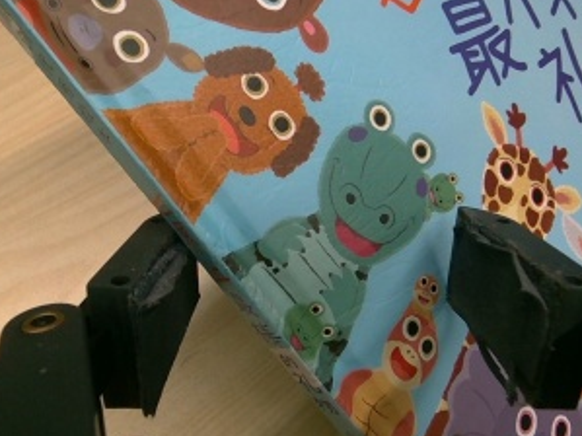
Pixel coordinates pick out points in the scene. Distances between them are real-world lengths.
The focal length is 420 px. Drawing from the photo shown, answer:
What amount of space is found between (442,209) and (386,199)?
16 millimetres

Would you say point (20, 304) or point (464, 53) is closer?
point (464, 53)

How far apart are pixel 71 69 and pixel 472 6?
98 mm

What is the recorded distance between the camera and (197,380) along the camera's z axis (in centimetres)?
15.6

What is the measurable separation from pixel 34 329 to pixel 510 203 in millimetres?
106

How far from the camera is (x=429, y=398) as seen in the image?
0.304ft

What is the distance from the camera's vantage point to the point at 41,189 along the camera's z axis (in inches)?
7.56

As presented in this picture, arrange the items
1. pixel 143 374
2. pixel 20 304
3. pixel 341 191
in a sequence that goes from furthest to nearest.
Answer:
pixel 20 304 → pixel 341 191 → pixel 143 374

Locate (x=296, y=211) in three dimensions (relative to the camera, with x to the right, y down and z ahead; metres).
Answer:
(0.001, -0.001, 0.082)

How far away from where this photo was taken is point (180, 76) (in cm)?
7.4

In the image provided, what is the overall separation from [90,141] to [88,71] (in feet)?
0.518

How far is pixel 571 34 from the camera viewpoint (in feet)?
0.434

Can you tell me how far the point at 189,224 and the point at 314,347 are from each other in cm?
3.4

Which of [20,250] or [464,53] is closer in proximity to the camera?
[464,53]

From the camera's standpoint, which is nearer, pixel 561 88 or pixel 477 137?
pixel 477 137

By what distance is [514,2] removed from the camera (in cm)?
12.1

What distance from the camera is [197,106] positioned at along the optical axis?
0.075 m

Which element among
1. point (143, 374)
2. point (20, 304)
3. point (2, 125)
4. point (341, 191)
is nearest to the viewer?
point (143, 374)

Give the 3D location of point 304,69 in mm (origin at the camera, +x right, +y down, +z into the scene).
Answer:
(3, -30, 85)

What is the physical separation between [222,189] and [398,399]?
5.7 centimetres

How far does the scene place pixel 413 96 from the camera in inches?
3.80

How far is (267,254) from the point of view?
3.09 inches

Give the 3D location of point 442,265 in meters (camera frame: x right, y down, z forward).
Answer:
(0.034, 0.011, 0.096)
